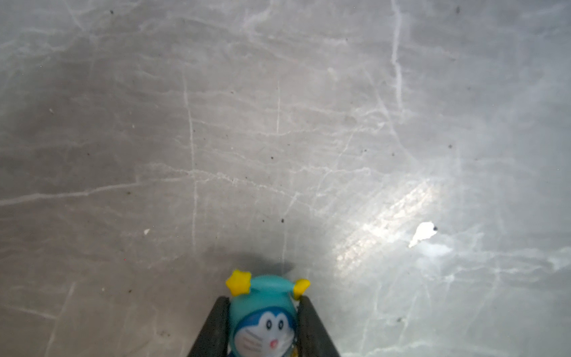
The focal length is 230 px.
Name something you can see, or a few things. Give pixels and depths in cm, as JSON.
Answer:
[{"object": "teal-hatted pastel figurine", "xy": [264, 317], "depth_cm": 8.0}]

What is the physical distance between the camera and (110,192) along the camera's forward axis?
0.101 metres

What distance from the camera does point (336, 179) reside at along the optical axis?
0.343 feet

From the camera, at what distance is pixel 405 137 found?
0.343ft

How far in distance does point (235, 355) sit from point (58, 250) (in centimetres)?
10.1

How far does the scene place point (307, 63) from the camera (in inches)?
3.97

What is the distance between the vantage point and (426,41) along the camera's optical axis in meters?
0.102

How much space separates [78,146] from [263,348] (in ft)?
0.383

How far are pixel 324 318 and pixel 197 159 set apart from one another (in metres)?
0.092

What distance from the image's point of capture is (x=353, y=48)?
101 millimetres

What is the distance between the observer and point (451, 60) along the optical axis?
0.103 m

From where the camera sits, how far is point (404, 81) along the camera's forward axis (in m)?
0.103

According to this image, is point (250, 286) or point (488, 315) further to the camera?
point (488, 315)

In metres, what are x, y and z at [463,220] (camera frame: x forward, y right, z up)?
(0.108, 0.078, -0.018)

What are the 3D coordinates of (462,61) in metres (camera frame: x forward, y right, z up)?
(0.104, 0.074, 0.046)

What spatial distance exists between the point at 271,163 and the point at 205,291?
6.6cm
